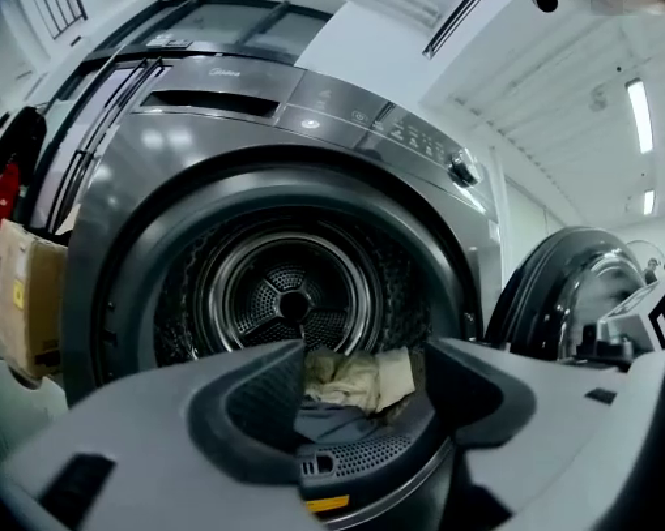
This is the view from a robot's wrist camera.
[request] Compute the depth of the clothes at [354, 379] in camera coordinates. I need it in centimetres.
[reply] The clothes at [354, 379] sits 42.3 cm from the camera.
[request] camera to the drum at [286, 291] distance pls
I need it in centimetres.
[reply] The camera sees the drum at [286, 291] at a depth of 63.0 cm.
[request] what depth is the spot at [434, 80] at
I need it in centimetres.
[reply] Relative to the camera, the spot at [434, 80] sits at a depth of 110.7 cm.
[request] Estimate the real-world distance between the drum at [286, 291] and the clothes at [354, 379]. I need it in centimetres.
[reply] The Euclidean distance from the drum at [286, 291] to the clothes at [354, 379] measures 33.2 cm.
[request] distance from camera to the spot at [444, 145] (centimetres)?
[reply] Measured from the camera, the spot at [444, 145] is 24.1 cm away.
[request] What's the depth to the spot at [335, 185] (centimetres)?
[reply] From the lens, the spot at [335, 185] is about 20.2 cm away.
